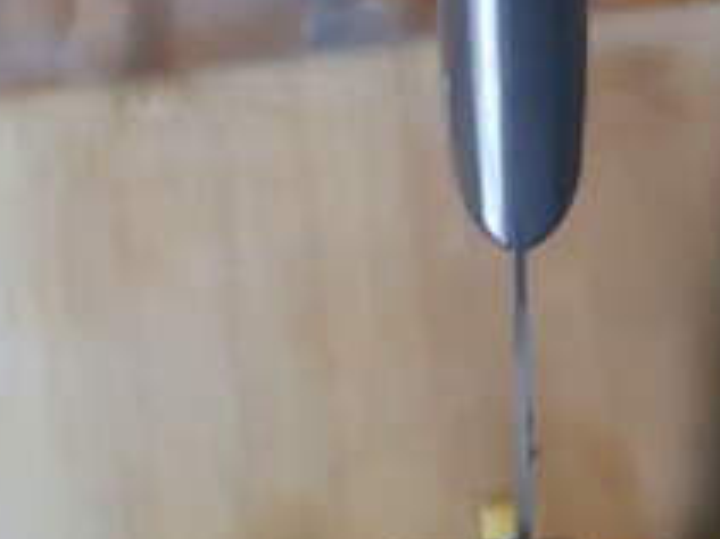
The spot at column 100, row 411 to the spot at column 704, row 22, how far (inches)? 5.9 in.
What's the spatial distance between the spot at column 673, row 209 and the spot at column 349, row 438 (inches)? 3.3 in.
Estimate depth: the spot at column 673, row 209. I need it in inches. 12.5 in.
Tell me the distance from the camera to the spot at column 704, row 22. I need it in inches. 12.3 in.
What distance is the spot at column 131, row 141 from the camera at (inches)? 13.1 in.
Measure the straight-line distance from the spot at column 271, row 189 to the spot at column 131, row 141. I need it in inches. 1.2 in.
